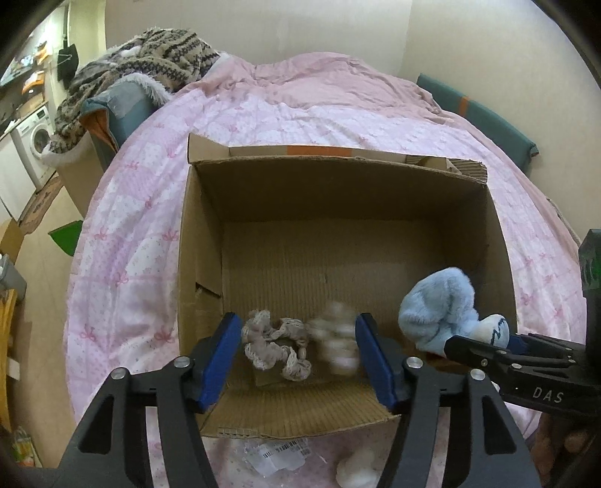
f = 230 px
Not the pixel distance, the real one: how far is the point at 339,274 from the point at 108,193?
About 347 millimeters, straight-line.
Tell me whether the point at 108,193 is closer to the camera than the point at 284,414. (Y/N)
N
camera to the point at 272,303 longer than camera to the point at 177,150? (Y/N)
N
i need the depth for the point at 339,274
Roughly 239 millimeters.
i need the depth for the point at 295,364
The point at 295,364 sits about 181 millimeters away.
Depth of the point at 215,199 from the viewer?
The depth is 191 millimeters.
Please compute the straight-line distance between the point at 272,303 and the point at 215,199.
About 112 millimeters apart.
